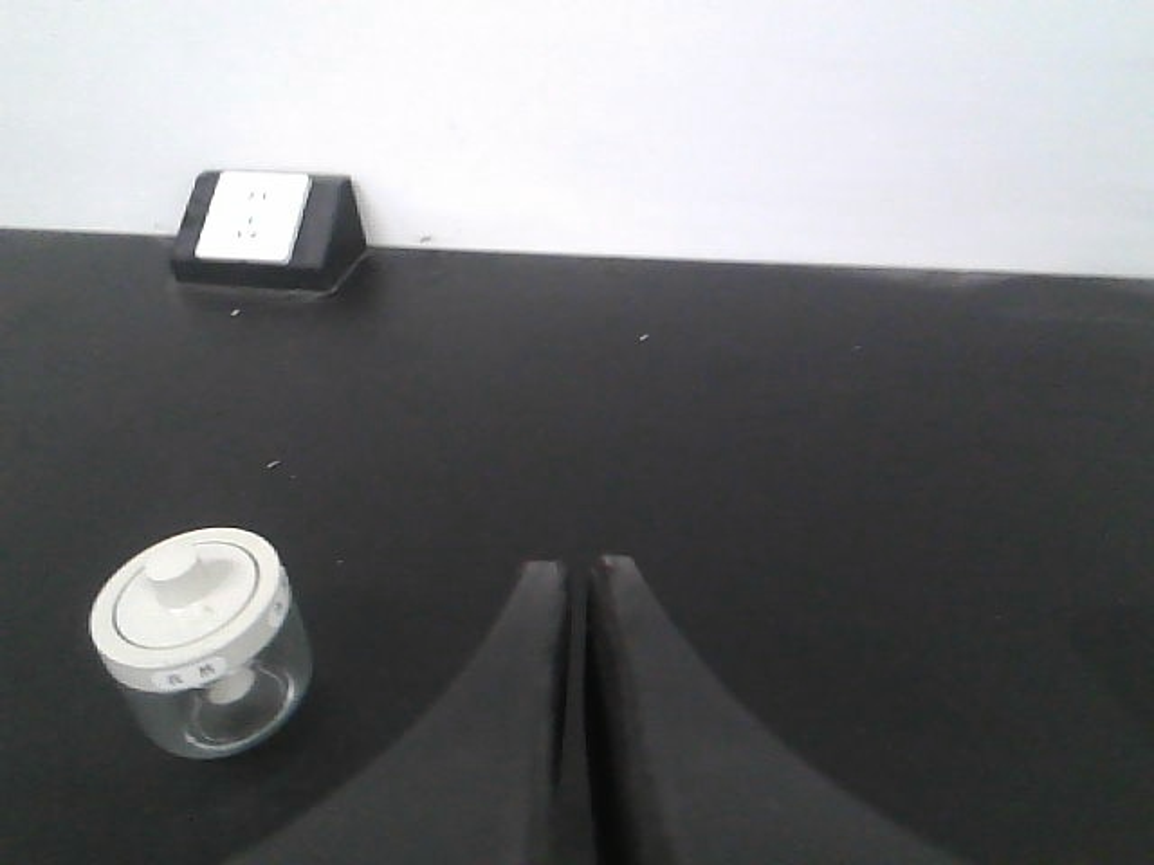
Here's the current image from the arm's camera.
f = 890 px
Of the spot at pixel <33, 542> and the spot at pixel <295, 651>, the spot at pixel <33, 542> is lower.
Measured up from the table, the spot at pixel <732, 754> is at 12.2 in.
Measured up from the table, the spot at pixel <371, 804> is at 12.3 in.
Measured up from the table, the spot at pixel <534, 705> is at 12.1 in.
